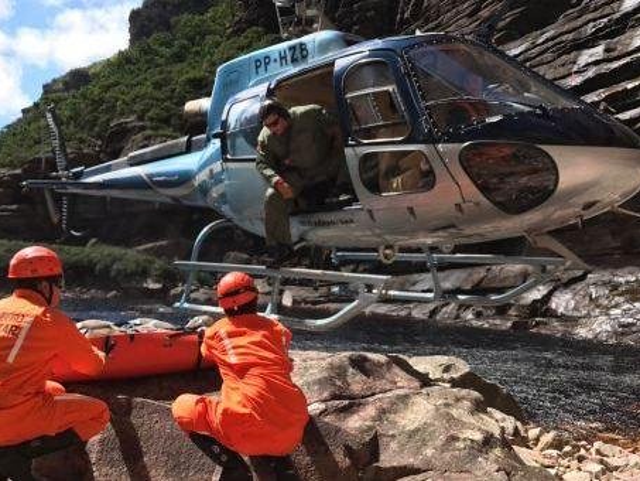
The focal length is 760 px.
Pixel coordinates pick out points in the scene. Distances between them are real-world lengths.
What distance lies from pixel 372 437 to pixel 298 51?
5041mm

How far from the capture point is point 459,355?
59.5 feet

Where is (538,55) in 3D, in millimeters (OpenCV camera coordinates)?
(8771, -7396, 30744)

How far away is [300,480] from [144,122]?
49428mm

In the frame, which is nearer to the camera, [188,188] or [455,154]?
[455,154]

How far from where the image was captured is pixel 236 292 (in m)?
4.83

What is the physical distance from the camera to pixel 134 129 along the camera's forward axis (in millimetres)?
50654

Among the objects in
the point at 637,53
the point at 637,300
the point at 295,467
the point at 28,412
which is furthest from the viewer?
the point at 637,53

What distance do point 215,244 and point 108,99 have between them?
96.6ft

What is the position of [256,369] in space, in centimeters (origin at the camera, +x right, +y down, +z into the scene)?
(-39, 79, 458)

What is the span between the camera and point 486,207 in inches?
272

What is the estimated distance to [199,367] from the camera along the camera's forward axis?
5762mm

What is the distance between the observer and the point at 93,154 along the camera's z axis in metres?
49.6

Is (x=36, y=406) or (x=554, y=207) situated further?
(x=554, y=207)

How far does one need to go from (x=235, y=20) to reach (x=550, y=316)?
4775 cm

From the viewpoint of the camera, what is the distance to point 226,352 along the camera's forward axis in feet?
15.6

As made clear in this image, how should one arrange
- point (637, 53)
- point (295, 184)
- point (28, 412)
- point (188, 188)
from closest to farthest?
point (28, 412), point (295, 184), point (188, 188), point (637, 53)

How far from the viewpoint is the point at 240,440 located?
4.53 meters

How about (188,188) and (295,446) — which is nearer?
(295,446)

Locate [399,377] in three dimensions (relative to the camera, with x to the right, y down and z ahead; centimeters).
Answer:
(73, 127, 707)

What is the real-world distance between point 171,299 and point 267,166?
2914cm

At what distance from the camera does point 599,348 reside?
19.6 metres

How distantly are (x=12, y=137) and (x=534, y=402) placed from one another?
70271 mm
